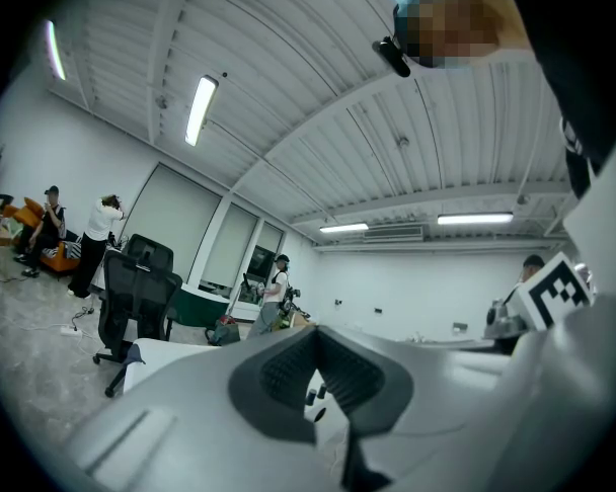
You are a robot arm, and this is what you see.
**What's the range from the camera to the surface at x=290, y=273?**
approx. 4.09 m

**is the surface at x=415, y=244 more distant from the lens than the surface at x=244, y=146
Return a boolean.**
true

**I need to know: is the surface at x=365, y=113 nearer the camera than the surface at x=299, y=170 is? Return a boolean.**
true

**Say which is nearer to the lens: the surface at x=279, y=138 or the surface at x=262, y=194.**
the surface at x=279, y=138

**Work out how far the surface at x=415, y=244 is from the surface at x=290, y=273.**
approx. 3.11 m

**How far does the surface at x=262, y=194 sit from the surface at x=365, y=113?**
approx. 2.52 m

